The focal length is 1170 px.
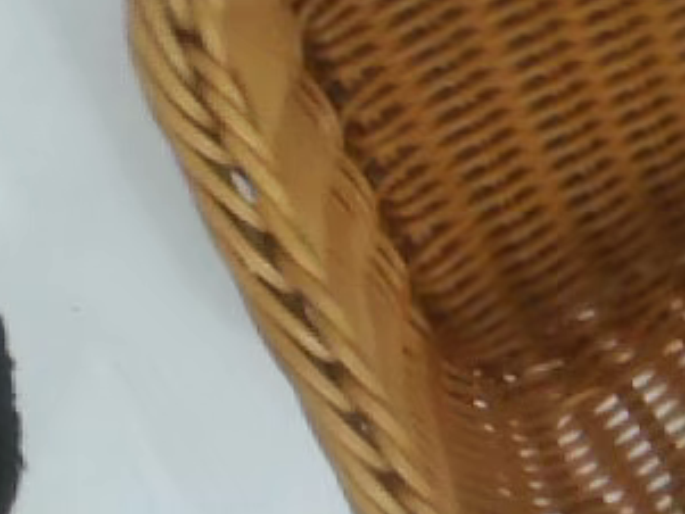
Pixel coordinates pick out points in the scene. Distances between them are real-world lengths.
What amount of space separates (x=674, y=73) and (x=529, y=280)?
6.3 centimetres

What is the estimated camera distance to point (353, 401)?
204 millimetres

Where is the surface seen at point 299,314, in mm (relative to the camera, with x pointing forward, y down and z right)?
(196, 9, -7)

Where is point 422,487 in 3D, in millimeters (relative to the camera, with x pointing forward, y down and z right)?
(214, 41, 14)

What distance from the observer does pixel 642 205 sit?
0.970ft

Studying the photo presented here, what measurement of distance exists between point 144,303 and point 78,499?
5.0 cm

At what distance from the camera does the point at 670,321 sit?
300mm

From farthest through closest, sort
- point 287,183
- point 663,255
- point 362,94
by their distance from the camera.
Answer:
point 663,255, point 362,94, point 287,183

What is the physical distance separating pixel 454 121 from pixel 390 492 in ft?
0.325

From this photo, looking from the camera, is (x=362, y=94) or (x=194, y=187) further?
(x=362, y=94)

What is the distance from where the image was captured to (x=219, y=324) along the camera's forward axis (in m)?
0.292

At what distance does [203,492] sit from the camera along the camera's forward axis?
0.991 feet

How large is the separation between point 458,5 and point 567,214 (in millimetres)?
60

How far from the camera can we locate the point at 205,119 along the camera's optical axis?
0.604 ft

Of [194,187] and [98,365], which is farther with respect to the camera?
[98,365]

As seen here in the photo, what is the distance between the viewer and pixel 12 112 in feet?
0.882

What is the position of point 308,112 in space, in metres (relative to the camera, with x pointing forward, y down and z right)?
(0.255, -0.031, -0.007)

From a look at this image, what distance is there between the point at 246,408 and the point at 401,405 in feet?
0.251

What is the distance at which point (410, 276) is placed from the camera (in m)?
0.285

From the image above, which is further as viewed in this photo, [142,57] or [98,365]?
[98,365]

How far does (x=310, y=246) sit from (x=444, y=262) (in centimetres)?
9.6

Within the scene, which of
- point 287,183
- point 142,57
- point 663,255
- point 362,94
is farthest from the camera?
point 663,255

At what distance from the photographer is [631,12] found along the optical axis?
28.0 cm
